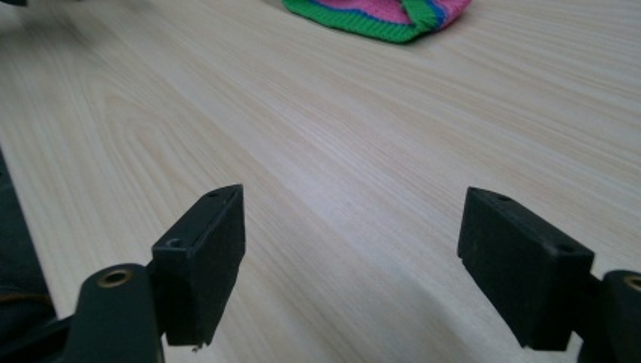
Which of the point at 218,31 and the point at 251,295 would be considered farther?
the point at 218,31

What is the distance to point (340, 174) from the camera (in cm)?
16.1

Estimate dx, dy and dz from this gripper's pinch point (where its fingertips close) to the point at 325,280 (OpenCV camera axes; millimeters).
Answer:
(-7, 33, 17)

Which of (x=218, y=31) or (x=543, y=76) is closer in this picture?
(x=543, y=76)

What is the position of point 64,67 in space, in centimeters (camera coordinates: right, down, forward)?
(-20.5, -9.2, 26.2)

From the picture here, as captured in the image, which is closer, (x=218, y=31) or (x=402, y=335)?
(x=402, y=335)

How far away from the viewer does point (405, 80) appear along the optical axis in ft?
0.651

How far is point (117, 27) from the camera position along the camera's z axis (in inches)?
11.61

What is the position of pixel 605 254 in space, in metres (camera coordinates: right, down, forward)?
(0.107, 0.027, 0.122)

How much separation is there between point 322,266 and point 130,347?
9.2cm

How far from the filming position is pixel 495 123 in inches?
6.62

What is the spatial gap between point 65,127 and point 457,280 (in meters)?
0.245

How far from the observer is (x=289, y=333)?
0.391 feet

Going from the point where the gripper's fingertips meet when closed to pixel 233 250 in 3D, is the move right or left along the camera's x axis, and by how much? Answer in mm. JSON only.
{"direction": "left", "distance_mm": 32}

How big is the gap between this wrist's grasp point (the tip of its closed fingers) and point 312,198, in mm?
43

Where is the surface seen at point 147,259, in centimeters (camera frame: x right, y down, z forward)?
(-7.5, 3.4, 14.2)

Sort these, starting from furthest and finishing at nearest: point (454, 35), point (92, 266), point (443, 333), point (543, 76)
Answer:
point (454, 35) → point (543, 76) → point (92, 266) → point (443, 333)

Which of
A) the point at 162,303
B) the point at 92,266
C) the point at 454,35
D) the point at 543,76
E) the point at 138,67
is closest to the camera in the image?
the point at 162,303

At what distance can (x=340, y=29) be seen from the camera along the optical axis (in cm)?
24.5

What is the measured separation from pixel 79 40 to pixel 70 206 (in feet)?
0.658

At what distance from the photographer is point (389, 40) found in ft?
0.739

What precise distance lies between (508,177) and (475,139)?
0.085 ft

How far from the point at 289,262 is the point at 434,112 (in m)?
0.111

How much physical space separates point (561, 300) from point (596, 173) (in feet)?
0.361

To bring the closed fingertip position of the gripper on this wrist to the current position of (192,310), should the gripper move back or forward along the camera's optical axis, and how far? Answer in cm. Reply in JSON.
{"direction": "back", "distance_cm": 4.7}

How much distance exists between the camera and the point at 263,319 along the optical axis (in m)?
0.123

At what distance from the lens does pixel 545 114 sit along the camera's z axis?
0.549ft
